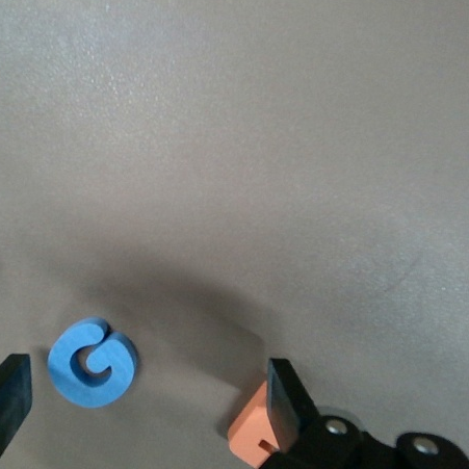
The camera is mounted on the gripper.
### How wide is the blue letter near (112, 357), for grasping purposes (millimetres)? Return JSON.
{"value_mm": 32}

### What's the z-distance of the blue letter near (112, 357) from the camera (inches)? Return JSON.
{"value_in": 6}

